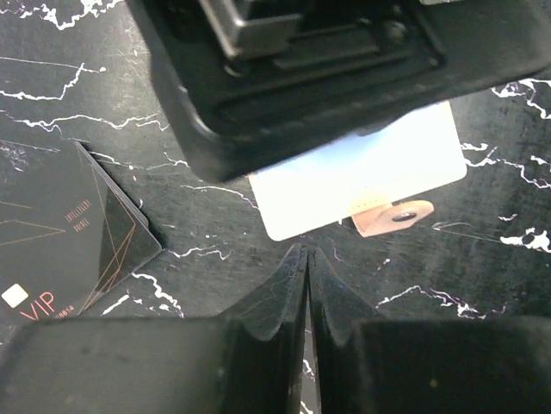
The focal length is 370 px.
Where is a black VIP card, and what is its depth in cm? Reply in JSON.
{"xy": [61, 241], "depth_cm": 18.2}
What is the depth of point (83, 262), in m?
0.18
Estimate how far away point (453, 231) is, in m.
0.19
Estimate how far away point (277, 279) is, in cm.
10.6
